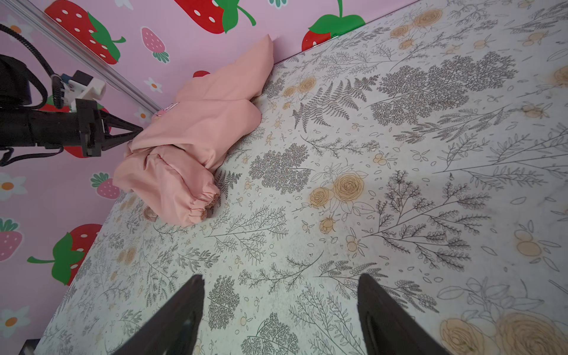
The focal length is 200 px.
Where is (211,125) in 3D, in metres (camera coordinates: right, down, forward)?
(-0.139, -0.090, 0.398)

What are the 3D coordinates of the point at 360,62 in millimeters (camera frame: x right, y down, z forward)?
(143, -187, 358)

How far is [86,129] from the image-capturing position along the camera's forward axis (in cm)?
34.2

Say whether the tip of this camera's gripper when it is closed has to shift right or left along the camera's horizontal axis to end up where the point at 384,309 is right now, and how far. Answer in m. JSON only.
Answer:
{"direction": "right", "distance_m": 0.038}

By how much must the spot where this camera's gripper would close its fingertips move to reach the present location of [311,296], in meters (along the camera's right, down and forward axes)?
(0.036, 0.080, 0.131)

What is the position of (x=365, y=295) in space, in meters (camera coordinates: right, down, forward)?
(0.036, 0.049, 0.086)

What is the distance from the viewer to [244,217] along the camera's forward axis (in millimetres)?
329

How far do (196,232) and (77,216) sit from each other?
51.4cm

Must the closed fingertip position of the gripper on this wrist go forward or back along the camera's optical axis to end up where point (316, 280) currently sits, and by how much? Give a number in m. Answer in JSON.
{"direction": "forward", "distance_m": 0.136}

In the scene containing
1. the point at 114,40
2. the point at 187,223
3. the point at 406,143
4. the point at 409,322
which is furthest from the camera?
the point at 114,40

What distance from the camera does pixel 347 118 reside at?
315 mm

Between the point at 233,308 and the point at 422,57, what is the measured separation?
43.2 centimetres

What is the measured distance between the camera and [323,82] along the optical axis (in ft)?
1.260

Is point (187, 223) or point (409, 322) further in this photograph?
point (187, 223)

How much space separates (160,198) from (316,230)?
295 millimetres

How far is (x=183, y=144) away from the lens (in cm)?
39.1

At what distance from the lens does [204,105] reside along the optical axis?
1.428ft

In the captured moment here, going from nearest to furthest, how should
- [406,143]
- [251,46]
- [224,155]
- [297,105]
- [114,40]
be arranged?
[406,143] → [297,105] → [224,155] → [251,46] → [114,40]

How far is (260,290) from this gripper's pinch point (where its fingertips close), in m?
0.190

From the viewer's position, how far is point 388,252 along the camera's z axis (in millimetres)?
208

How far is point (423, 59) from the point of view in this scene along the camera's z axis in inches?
11.55

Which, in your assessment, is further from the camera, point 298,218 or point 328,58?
point 328,58

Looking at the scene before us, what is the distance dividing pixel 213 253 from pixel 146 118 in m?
0.713

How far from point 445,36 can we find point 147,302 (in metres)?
0.632

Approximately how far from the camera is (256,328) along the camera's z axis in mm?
240

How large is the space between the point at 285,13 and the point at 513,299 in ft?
1.795

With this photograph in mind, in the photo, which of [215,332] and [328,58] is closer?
[215,332]
